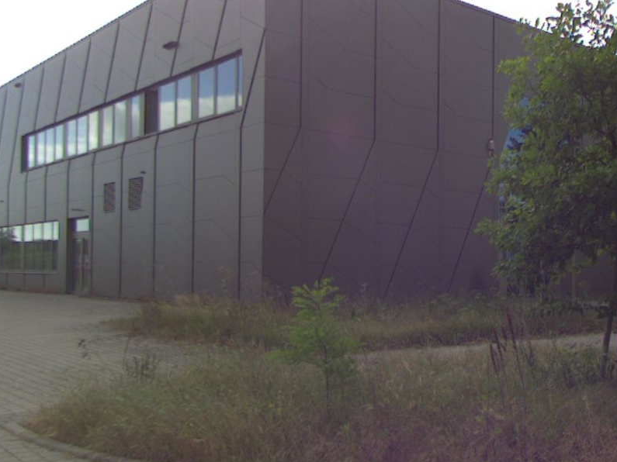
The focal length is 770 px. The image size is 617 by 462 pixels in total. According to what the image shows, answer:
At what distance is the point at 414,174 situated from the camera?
79.6ft

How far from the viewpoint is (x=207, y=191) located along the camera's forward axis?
23.2 meters

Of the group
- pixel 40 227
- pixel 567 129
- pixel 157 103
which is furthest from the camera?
pixel 40 227

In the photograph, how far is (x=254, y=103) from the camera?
21.3 metres

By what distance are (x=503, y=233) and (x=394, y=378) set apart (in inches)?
135

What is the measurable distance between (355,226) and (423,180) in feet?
10.5

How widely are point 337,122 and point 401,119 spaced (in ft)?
8.36

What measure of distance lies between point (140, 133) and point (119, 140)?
1.79 m

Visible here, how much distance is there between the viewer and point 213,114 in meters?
23.2

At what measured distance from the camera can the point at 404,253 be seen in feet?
78.2

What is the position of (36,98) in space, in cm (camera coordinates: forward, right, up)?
(3616, -1201, 564)

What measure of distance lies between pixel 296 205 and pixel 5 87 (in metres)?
24.3

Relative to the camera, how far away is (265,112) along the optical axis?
829 inches

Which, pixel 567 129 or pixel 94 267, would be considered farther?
pixel 94 267

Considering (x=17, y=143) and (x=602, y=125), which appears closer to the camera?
(x=602, y=125)

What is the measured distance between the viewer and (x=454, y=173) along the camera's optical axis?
25.3 metres

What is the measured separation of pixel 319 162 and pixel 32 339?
32.4 feet

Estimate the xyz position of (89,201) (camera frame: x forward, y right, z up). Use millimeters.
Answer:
(30611, -8266, 1054)

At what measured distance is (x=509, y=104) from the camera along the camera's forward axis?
364 inches

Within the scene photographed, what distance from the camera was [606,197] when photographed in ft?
29.0

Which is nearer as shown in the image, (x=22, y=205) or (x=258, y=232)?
(x=258, y=232)

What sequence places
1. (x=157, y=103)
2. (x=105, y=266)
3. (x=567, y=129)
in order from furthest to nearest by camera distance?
1. (x=105, y=266)
2. (x=157, y=103)
3. (x=567, y=129)

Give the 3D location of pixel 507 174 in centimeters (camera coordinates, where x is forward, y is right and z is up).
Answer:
(866, 229, 62)
